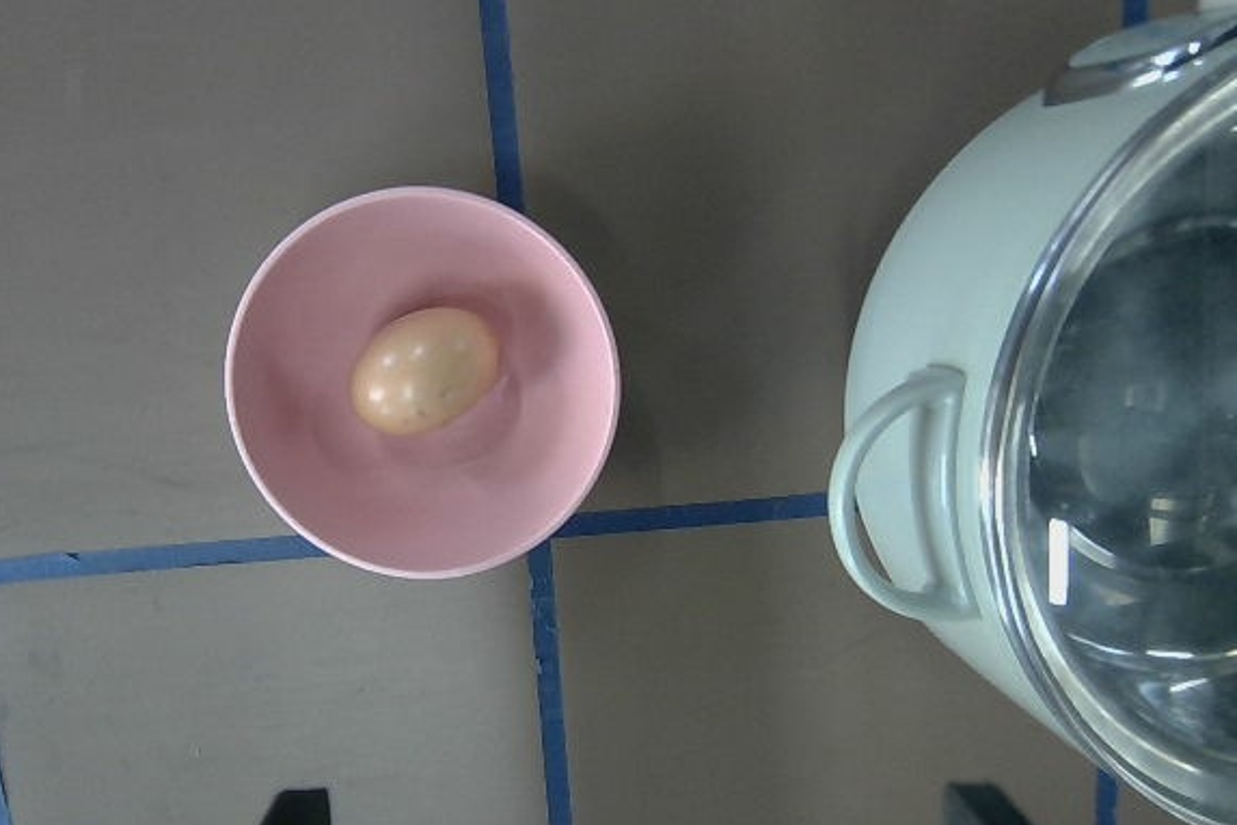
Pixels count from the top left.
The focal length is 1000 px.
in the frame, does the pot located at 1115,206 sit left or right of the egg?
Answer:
right
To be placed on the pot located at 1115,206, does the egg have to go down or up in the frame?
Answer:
up
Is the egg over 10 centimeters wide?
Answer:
nope
